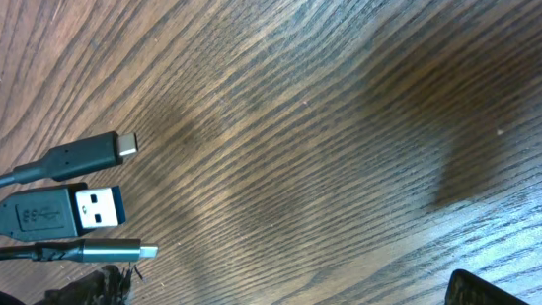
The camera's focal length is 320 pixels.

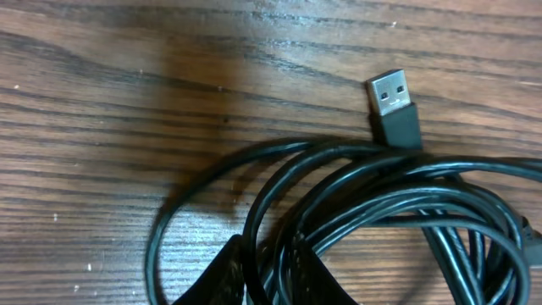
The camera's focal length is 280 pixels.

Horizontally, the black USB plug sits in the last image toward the right.
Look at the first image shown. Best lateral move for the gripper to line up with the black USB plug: left.
